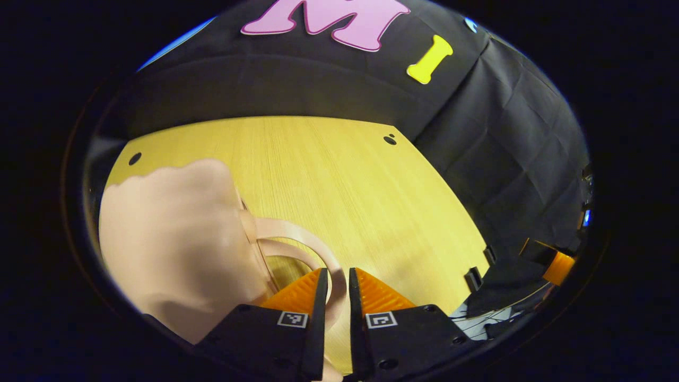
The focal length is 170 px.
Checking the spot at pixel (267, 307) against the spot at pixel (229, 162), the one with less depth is the spot at pixel (267, 307).
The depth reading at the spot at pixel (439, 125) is 30.5in.
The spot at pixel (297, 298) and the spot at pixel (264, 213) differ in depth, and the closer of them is the spot at pixel (297, 298).
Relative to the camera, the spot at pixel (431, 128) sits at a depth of 32.1in.
